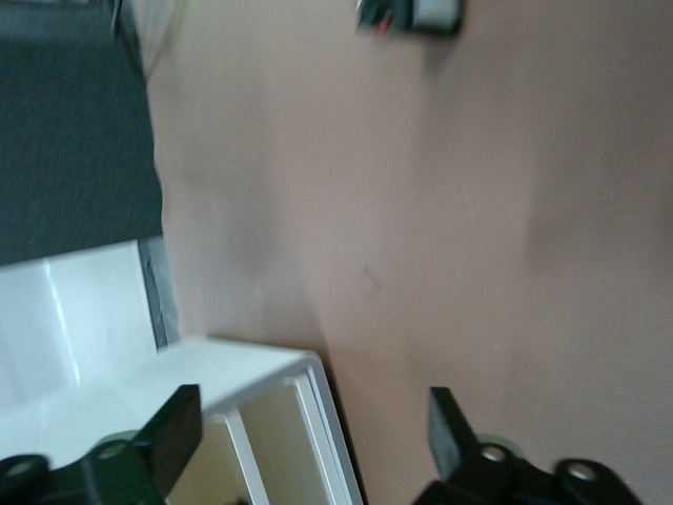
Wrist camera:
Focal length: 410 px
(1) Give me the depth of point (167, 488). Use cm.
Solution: Point (167, 488) sits about 12.3 cm away.
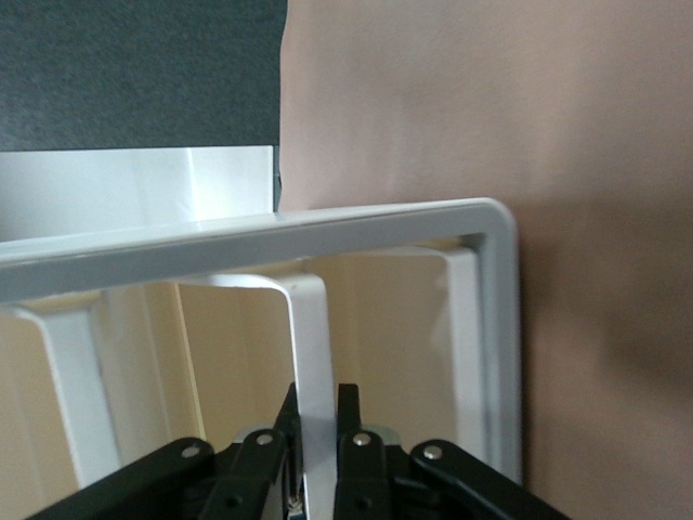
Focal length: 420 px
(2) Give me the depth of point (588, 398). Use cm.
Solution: Point (588, 398) sits about 14.7 cm away.
